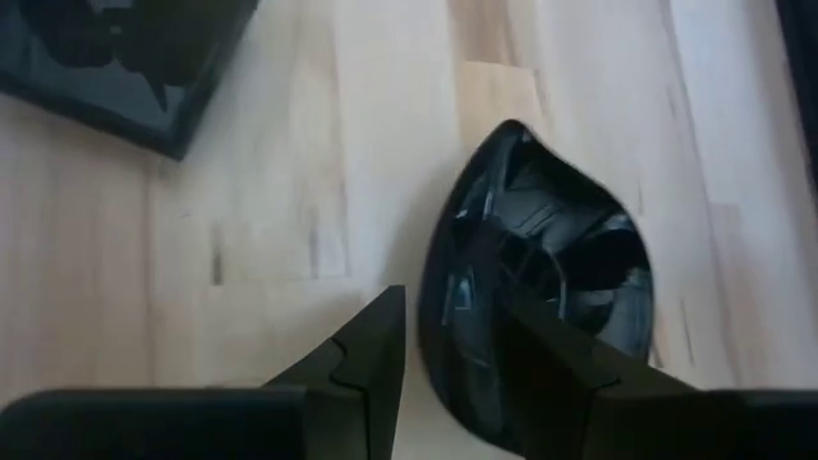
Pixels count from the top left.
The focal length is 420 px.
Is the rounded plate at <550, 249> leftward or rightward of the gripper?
right

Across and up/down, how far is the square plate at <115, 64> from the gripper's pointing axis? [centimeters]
8.7 left and 5.9 up

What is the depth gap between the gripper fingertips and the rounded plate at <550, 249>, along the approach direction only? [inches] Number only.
1.0

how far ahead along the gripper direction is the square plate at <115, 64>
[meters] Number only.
0.020

